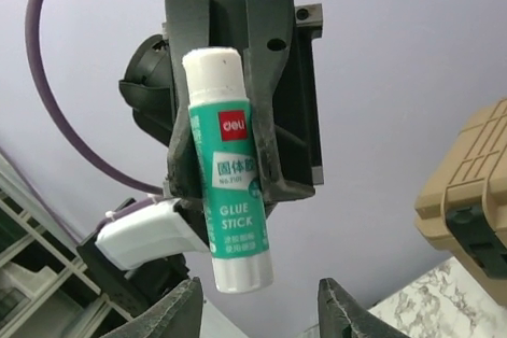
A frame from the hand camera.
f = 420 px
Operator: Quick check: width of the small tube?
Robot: Somewhere near 1.7 cm.
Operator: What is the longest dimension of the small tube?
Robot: Maybe 7.3 cm.
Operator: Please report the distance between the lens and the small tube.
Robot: 12.2 cm from the camera.
